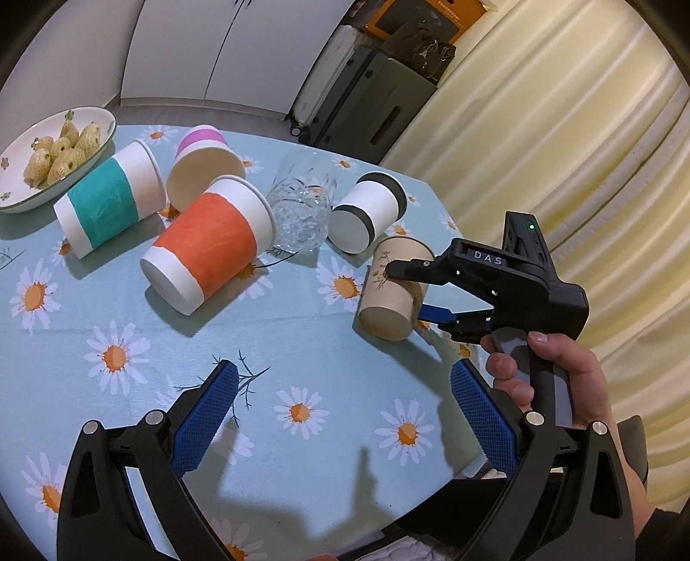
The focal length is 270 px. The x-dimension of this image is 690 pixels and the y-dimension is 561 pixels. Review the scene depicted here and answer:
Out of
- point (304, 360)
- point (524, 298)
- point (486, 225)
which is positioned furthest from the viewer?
point (486, 225)

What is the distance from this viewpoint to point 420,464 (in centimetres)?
20.0

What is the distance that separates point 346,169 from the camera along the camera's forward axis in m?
0.41

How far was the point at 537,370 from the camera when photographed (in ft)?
0.51

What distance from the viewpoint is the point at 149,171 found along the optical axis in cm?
14.8

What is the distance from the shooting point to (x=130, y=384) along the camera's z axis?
0.13 meters

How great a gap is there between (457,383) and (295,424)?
125mm

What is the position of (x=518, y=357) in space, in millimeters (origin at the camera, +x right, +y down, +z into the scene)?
(132, 52, 169)

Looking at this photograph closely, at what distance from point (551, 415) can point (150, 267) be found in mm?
290

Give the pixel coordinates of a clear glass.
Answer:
(302,207)

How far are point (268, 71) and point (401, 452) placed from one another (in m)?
1.56

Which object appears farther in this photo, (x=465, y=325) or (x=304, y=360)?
(x=465, y=325)

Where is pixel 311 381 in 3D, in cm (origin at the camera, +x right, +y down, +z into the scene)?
(-2.8, 7.2, 20.0)

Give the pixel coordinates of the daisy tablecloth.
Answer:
[130,302]

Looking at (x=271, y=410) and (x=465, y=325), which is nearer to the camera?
(x=271, y=410)

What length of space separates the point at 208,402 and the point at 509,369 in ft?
0.62

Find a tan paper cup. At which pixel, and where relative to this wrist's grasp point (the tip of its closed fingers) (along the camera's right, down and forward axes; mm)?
[390,294], offset (38, -30, 94)

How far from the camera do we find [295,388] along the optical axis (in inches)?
7.49

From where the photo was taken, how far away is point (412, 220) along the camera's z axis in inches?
16.84

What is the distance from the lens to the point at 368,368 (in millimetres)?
233
